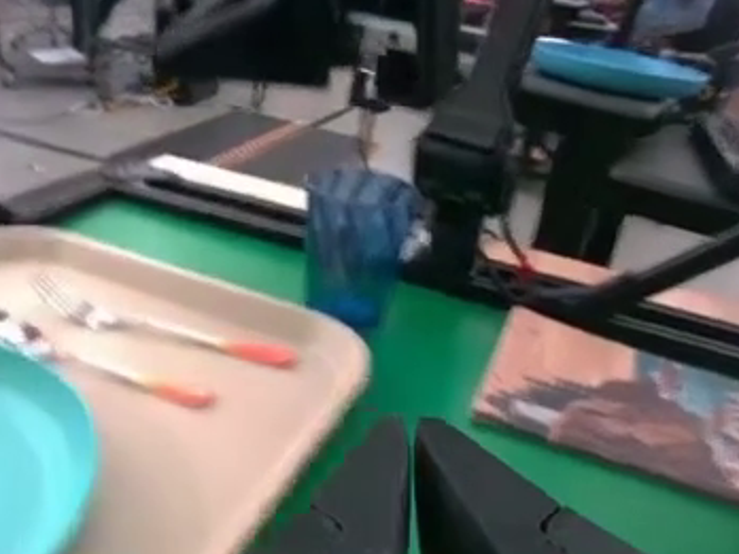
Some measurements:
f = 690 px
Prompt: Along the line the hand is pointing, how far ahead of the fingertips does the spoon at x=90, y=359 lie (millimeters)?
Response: 335 mm

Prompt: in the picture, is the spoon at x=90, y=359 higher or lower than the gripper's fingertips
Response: Higher

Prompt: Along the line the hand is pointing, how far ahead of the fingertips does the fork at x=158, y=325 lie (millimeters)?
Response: 388 mm

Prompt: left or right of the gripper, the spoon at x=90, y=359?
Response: Left

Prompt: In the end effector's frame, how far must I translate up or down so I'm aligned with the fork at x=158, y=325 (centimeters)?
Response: 12.1 cm down

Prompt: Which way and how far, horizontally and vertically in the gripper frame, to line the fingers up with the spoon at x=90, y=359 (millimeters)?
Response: 189 mm to the left, 127 mm down

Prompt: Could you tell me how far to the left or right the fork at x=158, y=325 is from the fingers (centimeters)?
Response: 15.5 cm to the left

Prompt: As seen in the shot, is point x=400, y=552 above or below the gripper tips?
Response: Below

